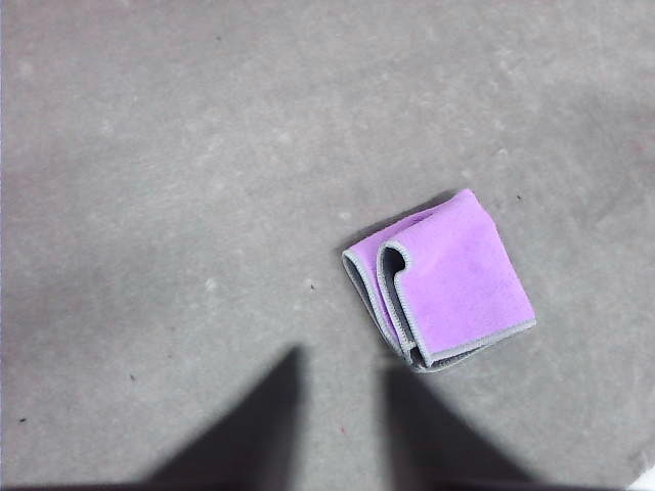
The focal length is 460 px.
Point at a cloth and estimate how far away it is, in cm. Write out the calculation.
Pixel: (437, 283)
Endpoints: (406, 217), (470, 353)
Size in pixels = sqrt((470 - 406)**2 + (353 - 217)**2) = 150 px
Physical size ~ 12.4 cm
Distance = focal length * physical size / size in pixels = 460 * 12.4 / 150 = 38.0 cm
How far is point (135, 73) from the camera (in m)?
0.404
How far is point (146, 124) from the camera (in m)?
0.394
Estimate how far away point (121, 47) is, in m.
0.408
